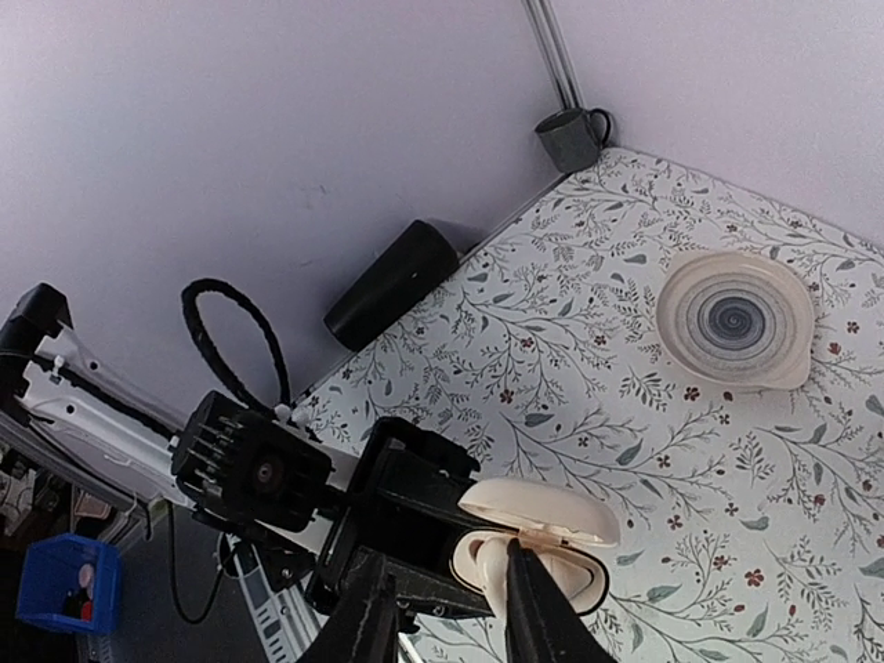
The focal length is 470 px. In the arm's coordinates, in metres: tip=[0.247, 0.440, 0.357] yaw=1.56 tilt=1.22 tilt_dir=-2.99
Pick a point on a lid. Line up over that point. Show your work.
Lid: at (539, 510)
Where the gripper would land: (612, 638)
Offset right in the image ≈ 0.014 m (as if seen from straight overhead; perspective puts the point's pixel left of the landing spot)
Offset up in the image ≈ 0.023 m
Image right, in the arm's axes = (cos(yaw), sin(yaw)) = (cos(1.56), sin(1.56)) = (0.011, 1.000)
Image up, in the arm's axes = (-sin(yaw), cos(yaw)) = (-1.000, 0.011)
Move = offset right · image right + offset up · image up = 0.014 · (0.011, 1.000) + 0.023 · (-1.000, 0.011) = (-0.023, 0.014) m
New position = tip + move = (0.247, 0.440) + (-0.023, 0.014) = (0.224, 0.454) m
Distance to move = √((-0.023)² + 0.014²) = 0.027 m
Lined up already (within 0.02 m)? 0.027 ≥ 0.02, so no
